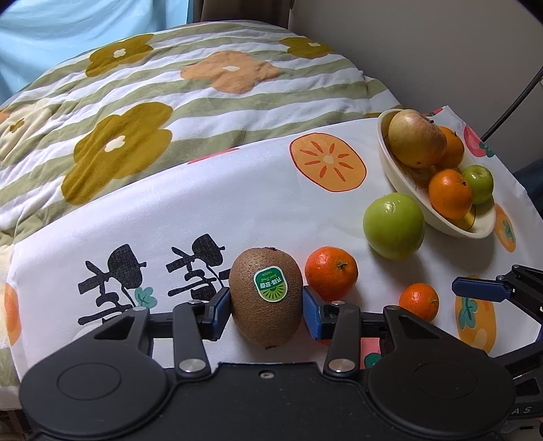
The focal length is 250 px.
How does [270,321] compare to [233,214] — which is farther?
[233,214]

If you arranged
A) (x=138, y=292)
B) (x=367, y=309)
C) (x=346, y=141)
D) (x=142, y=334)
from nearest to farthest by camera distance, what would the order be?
(x=142, y=334)
(x=138, y=292)
(x=367, y=309)
(x=346, y=141)

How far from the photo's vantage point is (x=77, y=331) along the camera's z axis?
0.140 m

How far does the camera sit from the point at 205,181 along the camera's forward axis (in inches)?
8.52

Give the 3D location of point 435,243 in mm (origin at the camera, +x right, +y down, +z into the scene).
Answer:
(182, 8, 228)

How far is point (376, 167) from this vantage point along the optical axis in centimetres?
26.1

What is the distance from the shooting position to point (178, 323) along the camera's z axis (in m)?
0.085

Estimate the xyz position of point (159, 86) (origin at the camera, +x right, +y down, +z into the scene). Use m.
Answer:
(-0.286, -0.398, 0.544)

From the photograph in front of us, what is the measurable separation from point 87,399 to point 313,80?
32.36 inches

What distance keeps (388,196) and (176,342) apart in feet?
0.600

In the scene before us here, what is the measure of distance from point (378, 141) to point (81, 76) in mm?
942

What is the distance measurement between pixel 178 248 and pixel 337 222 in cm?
13.6

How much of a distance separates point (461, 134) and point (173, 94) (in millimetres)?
650

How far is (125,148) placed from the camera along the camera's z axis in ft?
1.425

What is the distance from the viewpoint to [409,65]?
2.260 ft

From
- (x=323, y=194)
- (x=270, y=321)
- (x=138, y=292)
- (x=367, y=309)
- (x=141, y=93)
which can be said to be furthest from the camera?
(x=141, y=93)

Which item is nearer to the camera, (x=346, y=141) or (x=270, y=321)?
(x=270, y=321)

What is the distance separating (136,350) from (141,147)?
1.572 ft

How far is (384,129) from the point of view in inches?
9.94

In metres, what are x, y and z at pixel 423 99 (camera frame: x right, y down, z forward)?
(0.600, -0.521, 0.726)

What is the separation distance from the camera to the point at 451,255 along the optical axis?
225mm

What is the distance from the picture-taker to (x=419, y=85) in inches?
27.72

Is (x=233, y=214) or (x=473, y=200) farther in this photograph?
(x=473, y=200)
